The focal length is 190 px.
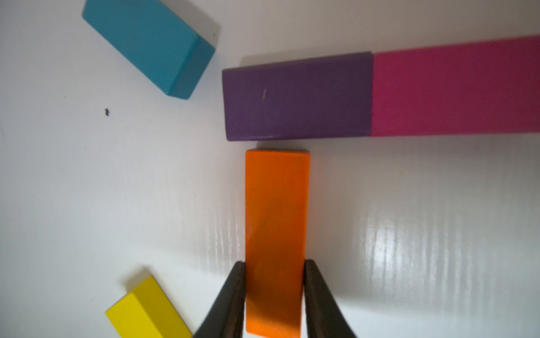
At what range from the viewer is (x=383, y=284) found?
3.75 inches

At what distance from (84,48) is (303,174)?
141 millimetres

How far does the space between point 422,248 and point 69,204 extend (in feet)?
0.692

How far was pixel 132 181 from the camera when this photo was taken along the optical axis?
0.114 metres

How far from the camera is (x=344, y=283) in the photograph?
0.326ft

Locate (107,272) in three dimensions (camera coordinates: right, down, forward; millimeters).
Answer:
(-111, 67, 129)

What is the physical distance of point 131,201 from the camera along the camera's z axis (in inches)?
4.58

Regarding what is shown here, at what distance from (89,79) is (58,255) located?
120 mm

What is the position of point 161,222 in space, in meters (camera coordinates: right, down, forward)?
(-0.066, 0.031, 0.115)

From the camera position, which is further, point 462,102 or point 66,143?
point 66,143

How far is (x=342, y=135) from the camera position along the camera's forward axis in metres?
0.075

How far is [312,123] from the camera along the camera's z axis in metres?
0.077

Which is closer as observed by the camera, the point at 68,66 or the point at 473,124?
the point at 473,124

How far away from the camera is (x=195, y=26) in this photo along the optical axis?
0.097 meters

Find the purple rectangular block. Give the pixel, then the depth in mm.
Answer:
(296, 96), 78 mm

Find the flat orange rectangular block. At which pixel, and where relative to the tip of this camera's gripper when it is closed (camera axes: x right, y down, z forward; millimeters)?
(276, 204), offset (2, -36, -13)

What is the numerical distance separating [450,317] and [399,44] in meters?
0.120

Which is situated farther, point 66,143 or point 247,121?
point 66,143

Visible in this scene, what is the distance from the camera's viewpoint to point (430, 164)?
0.084 m
